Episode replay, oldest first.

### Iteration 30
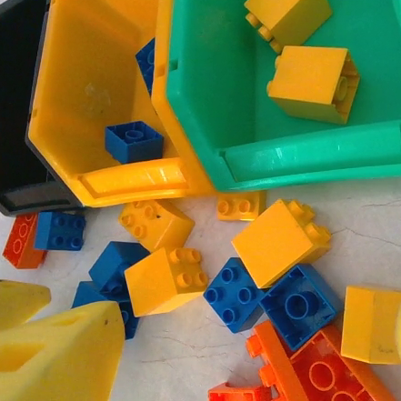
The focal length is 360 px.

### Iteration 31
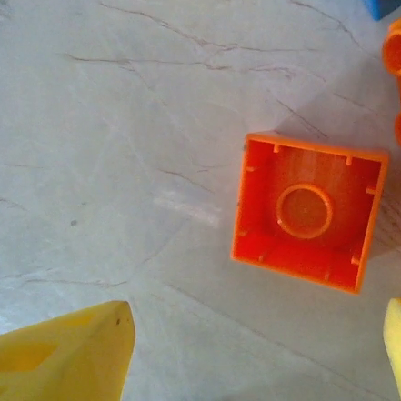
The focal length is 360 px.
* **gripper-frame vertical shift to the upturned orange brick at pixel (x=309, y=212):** Up: 30 mm.
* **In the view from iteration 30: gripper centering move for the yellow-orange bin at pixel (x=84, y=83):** Left: 129 mm / up: 22 mm.
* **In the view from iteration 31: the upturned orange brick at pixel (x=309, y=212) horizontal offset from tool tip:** Right: 12 mm.
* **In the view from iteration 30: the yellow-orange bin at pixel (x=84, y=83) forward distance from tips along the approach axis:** 205 mm.
